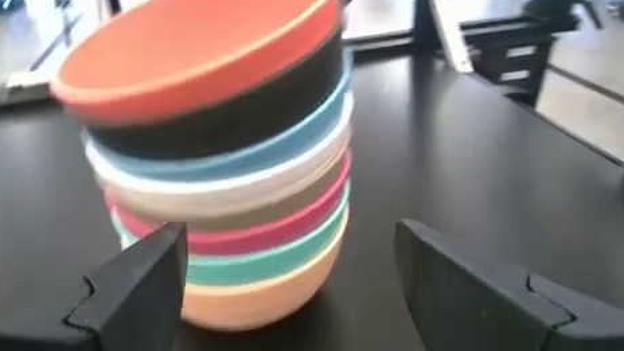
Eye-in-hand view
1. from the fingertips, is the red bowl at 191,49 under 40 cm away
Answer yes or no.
Yes
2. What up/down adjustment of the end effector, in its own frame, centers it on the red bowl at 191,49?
3.1 cm up
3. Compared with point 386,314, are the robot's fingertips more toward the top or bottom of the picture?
Top
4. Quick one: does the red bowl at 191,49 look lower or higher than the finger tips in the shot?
Higher
